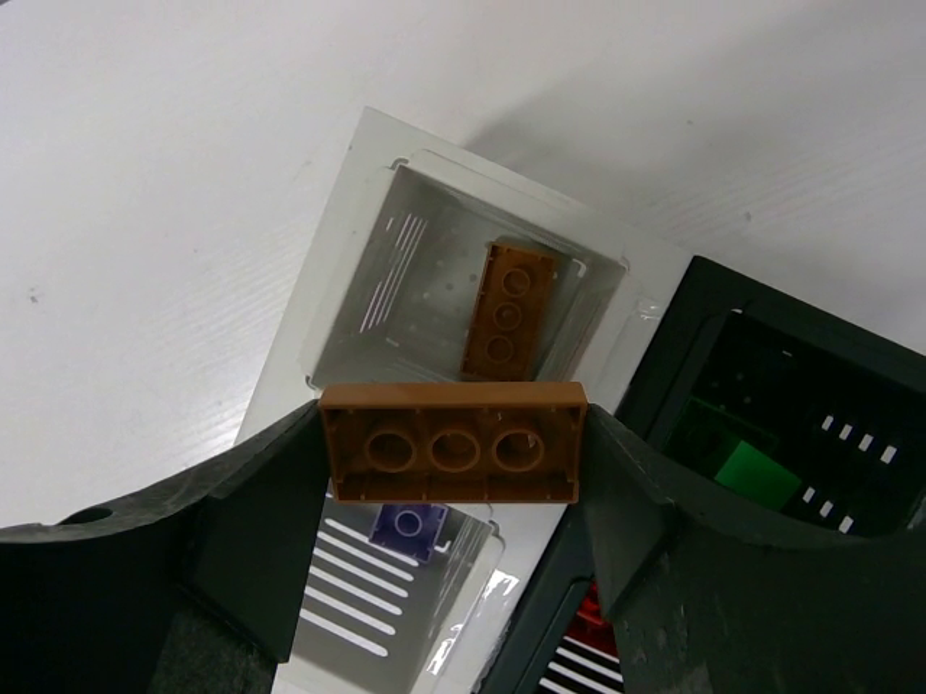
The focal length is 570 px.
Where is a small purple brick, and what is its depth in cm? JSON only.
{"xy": [408, 524], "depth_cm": 27.5}
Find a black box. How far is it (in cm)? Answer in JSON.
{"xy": [673, 318], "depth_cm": 16.8}
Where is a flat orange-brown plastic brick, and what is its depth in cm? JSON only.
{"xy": [453, 441], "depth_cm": 14.1}
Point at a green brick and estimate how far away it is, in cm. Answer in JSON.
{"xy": [757, 474], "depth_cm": 22.2}
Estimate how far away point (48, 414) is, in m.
0.333
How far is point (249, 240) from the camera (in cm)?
30.8
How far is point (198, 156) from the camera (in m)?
0.305
